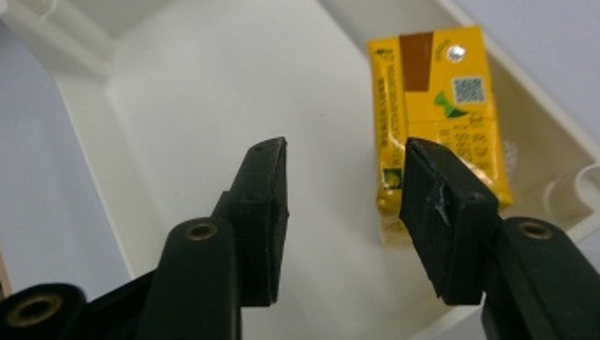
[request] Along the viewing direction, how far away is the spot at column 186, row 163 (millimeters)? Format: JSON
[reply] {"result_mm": 259}
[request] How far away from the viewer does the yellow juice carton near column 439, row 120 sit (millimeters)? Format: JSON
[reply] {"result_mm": 126}
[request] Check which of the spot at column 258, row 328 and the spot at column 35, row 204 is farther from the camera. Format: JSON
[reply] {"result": "spot at column 35, row 204"}
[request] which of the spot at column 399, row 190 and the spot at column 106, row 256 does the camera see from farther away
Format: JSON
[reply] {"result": "spot at column 106, row 256"}
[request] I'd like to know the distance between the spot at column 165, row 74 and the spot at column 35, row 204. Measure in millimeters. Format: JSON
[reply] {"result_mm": 128}
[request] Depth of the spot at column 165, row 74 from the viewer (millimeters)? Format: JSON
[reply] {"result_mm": 285}
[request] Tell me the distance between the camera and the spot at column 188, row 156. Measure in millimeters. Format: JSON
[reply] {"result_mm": 260}
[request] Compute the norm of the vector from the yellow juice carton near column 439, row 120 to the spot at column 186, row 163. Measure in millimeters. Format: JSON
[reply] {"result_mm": 181}
